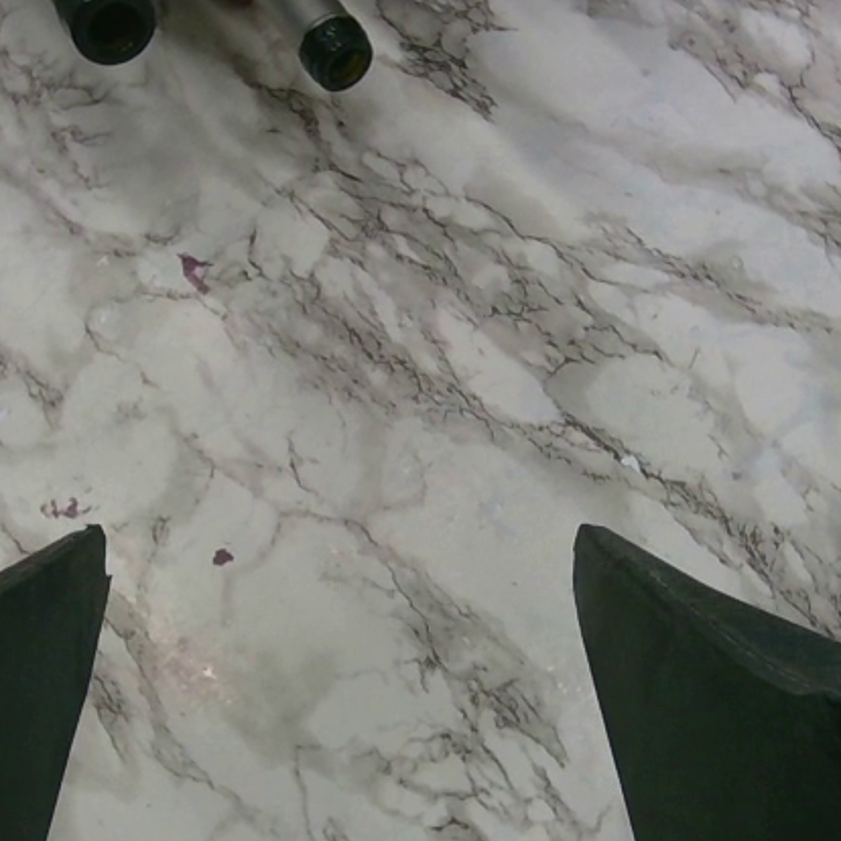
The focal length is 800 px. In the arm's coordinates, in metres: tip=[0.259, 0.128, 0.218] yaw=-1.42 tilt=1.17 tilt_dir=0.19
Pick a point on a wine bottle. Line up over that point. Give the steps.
Wine bottle: pixel (324, 29)
Spot straight below the gripper: (411, 629)
Error right in the picture ≈ -0.022 m
Error up in the picture ≈ 0.232 m
Picture right, in the arm's axes = (cos(yaw), sin(yaw)) = (cos(-1.42), sin(-1.42)) = (0.150, -0.989)
Picture up, in the arm's axes = (-sin(yaw), cos(yaw)) = (0.989, 0.150)
Move = error right × picture right + error up × picture up = -0.022 × (0.150, -0.989) + 0.232 × (0.989, 0.150) = (0.226, 0.057) m
New position = tip + move = (0.259, 0.128) + (0.226, 0.057) = (0.485, 0.185) m
Distance to move = √(0.226² + 0.057²) = 0.233 m
Lined up already (within 0.02 m)? 0.233 ≥ 0.02, so no
